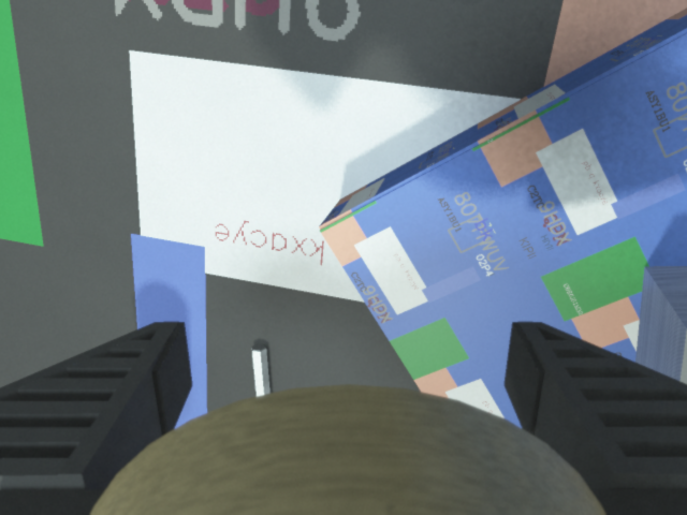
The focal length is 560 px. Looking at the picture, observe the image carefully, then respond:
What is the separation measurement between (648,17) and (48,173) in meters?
0.217

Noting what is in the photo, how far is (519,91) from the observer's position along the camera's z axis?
17.5 centimetres

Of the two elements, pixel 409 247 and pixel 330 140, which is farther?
pixel 330 140

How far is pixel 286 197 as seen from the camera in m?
0.206

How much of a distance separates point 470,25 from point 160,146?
0.117 m

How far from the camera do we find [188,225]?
0.220 metres

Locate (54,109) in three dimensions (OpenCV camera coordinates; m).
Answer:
(-0.109, -0.055, 0.213)

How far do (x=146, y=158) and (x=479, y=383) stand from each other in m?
0.145

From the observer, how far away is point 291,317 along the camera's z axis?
225 millimetres

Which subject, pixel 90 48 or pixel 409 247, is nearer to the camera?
pixel 409 247

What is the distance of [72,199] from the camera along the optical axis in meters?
0.226

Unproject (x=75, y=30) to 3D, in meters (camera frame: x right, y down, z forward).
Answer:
(-0.094, -0.080, 0.199)

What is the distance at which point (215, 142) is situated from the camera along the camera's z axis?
0.204m

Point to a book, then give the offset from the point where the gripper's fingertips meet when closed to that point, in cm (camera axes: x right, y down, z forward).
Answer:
(589, 196), offset (6.6, -3.7, 3.5)

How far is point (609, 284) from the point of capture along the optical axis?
0.528 ft

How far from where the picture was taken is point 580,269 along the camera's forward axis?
16.1 centimetres
